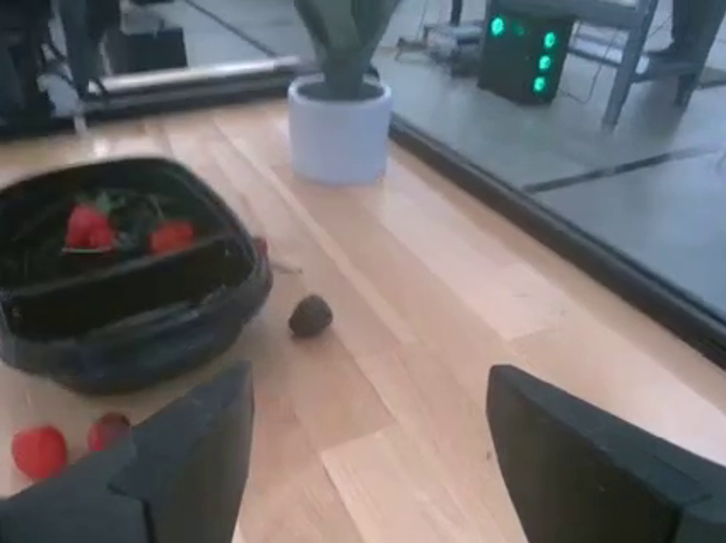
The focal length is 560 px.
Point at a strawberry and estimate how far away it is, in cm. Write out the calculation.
Pixel: (38, 446)
Edges: (12, 452), (65, 452)
Size in pixels = 65 - 12 = 53 px
Physical size: about 2.4 cm
Distance = focal length * physical size / size in pixels = 560 * 2.4 / 53 = 25.4 cm
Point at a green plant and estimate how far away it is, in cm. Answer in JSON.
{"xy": [345, 24], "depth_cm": 44.5}
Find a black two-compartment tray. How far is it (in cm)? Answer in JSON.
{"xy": [128, 342], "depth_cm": 27.2}
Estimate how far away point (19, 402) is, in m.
0.305
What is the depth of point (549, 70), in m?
3.182
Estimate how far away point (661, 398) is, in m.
0.310
